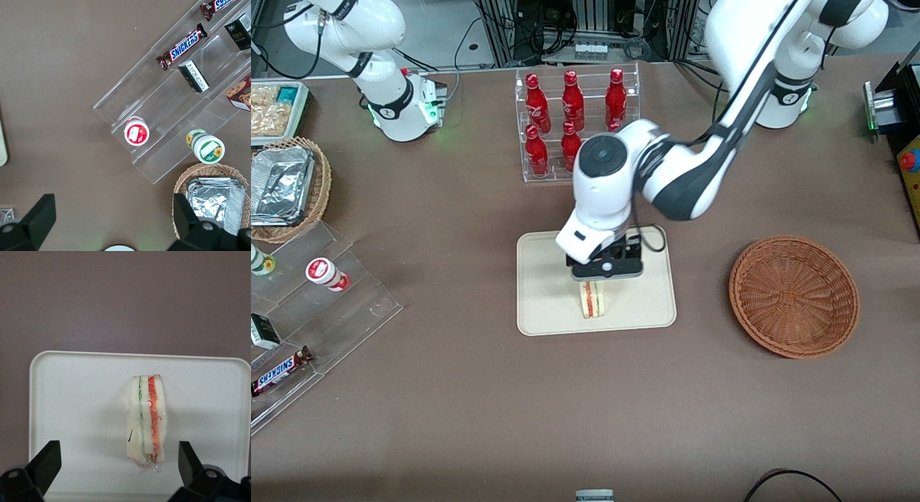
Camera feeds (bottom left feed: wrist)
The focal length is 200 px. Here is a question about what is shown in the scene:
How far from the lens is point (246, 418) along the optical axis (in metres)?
0.34

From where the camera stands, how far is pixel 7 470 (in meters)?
0.36

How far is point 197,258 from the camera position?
0.34 meters

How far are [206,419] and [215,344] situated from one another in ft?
0.43

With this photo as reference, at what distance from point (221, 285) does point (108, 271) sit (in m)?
0.20

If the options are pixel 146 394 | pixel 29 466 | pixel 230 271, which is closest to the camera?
pixel 29 466

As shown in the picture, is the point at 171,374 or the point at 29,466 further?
the point at 171,374

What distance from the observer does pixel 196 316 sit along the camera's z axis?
1.128 ft

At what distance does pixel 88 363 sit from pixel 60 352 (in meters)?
0.05

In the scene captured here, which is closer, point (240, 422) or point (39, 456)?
point (39, 456)

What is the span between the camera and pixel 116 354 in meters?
0.34

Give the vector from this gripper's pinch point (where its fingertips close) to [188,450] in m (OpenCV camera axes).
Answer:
(0.044, -0.007, -0.035)

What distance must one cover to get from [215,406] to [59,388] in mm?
271

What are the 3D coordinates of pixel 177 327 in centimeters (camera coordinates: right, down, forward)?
(9.1, -8.5, 34.5)

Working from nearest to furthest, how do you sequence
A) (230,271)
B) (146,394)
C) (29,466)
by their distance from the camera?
(29,466) < (146,394) < (230,271)

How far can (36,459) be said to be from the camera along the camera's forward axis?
12.3cm

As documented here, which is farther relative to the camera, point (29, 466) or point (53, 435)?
point (53, 435)

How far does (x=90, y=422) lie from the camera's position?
1.158 ft

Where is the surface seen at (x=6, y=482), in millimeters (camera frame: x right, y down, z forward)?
(-58, 52, 101)

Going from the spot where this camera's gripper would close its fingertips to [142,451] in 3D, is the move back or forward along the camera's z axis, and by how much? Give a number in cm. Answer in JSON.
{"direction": "forward", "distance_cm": 12.9}

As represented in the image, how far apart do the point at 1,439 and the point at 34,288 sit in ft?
0.87

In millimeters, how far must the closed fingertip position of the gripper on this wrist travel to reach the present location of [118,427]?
191

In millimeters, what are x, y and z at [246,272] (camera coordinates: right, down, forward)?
(208, -179, 339)

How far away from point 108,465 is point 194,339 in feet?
0.87

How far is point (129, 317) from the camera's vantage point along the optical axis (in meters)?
0.35

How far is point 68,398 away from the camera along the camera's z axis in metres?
0.35

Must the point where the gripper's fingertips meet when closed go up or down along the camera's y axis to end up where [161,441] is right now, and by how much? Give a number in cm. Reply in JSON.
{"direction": "down", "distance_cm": 4.0}
